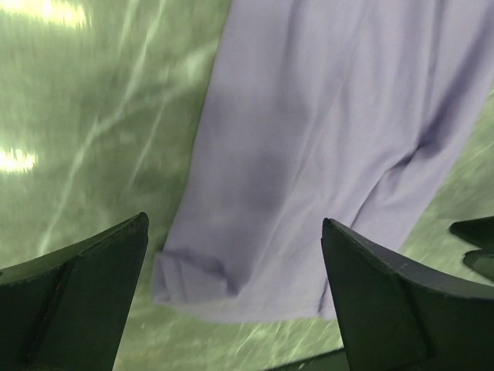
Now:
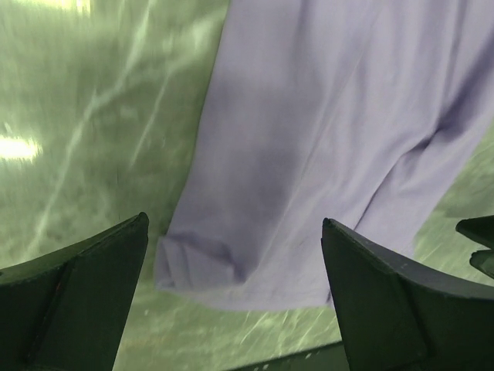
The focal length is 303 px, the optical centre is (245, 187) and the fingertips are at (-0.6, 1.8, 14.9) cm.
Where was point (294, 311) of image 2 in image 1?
[286, 322]
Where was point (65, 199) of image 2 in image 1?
[67, 219]
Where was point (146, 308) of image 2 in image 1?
[143, 321]
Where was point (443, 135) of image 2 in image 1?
[424, 152]
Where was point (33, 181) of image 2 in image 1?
[37, 203]
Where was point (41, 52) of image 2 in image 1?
[47, 85]
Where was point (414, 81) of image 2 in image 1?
[394, 103]
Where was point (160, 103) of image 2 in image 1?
[156, 128]
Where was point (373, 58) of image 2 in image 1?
[356, 82]
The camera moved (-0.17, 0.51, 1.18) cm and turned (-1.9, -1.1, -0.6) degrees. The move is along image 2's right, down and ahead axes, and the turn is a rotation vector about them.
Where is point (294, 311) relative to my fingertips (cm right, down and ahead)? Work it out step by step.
Match in image 1: (286, 322)
Lens distortion: small
Corrected for the turn = (286, 322) rotated by (1.9, 1.1, 0.6) degrees = (290, 311)
Shift in x = 290 - 294 = -4 px, too small to triangulate
Estimated depth ≈ 28.0 cm
Right of the camera = (x - centre x) * depth / focal length = (294 - 245) * 28.0 / 303 = 4.5 cm
Down from the camera = (y - centre y) * depth / focal length = (311 - 187) * 28.0 / 303 = 11.5 cm
Offset = (right, down, depth) - fingertips = (4.5, 11.5, 28.0) - (-0.6, 1.8, 14.9) = (5.1, 9.7, 13.1) cm
Between the fingers? no
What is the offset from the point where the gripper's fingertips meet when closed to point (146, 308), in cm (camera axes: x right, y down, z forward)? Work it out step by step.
Match in image 1: (143, 321)
Lens distortion: small
Corrected for the turn = (143, 321) rotated by (1.9, 1.1, 0.6) degrees = (149, 307)
Shift in x = 149 - 146 = 3 px, too small to triangulate
Estimated depth ≈ 20.9 cm
Right of the camera = (x - centre x) * depth / focal length = (146 - 245) * 20.9 / 303 = -6.8 cm
Down from the camera = (y - centre y) * depth / focal length = (308 - 187) * 20.9 / 303 = 8.3 cm
Offset = (right, down, depth) - fingertips = (-6.8, 8.3, 20.9) - (-0.6, 1.8, 14.9) = (-6.2, 6.5, 6.0) cm
Between the fingers? no
